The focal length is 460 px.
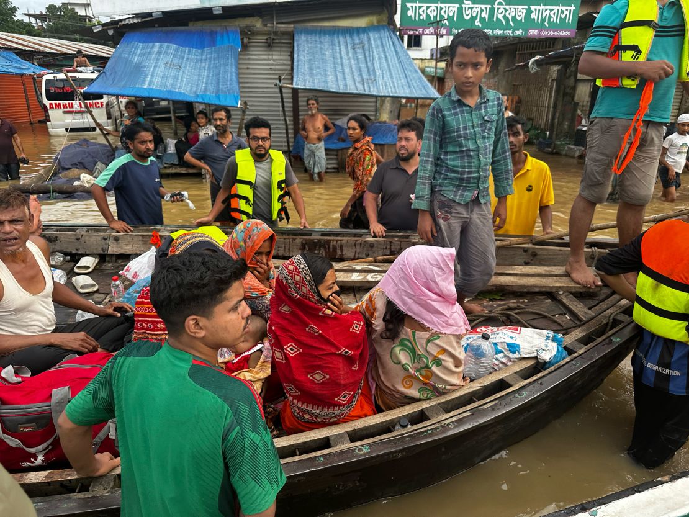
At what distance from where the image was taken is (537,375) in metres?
2.69

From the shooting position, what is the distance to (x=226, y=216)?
484 centimetres

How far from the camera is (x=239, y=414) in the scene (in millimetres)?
1135

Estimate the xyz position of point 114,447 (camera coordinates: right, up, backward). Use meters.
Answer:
(-1.07, -0.88, -2.12)

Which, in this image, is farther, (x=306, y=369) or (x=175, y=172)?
(x=175, y=172)

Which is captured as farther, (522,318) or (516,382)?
(522,318)

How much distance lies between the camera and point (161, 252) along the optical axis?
2.96 metres

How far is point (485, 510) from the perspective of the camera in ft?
8.69

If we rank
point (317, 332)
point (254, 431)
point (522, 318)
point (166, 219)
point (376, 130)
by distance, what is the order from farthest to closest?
point (376, 130) > point (166, 219) > point (522, 318) > point (317, 332) > point (254, 431)

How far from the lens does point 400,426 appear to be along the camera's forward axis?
7.72ft

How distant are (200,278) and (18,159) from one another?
1242 cm

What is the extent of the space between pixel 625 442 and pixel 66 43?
81.2ft

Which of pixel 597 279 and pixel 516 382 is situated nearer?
pixel 516 382

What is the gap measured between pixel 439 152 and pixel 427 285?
4.18 feet

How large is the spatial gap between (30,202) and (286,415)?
2233mm

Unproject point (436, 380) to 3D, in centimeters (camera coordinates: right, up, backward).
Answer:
(49, -64, -242)

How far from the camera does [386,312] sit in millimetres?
2389

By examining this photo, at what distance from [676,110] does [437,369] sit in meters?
14.3

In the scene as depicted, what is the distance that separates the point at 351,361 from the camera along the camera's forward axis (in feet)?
7.23

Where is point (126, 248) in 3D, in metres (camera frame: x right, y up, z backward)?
(-2.04, 0.09, -4.28)

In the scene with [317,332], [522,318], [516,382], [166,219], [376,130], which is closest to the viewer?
[317,332]

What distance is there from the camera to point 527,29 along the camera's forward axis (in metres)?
12.2

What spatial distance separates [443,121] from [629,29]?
1.29 meters
